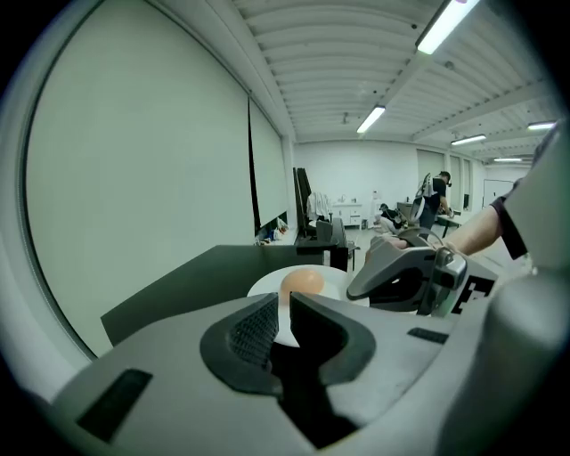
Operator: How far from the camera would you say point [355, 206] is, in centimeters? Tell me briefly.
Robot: Point [355, 206] has a depth from the camera of 374.6 cm.
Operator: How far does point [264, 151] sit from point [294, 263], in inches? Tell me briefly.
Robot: The estimated distance from point [264, 151] to point [294, 263] is 81.4 in.
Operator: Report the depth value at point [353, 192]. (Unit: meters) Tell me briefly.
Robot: The z-distance from the camera to point [353, 192] is 3.848 m.
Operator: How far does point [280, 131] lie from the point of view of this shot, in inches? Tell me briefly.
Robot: The estimated depth of point [280, 131] from the camera is 105.7 in.
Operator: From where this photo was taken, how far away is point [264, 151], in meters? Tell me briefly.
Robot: Looking through the camera, point [264, 151] is about 1.899 m away.
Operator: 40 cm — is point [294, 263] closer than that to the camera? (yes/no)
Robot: yes
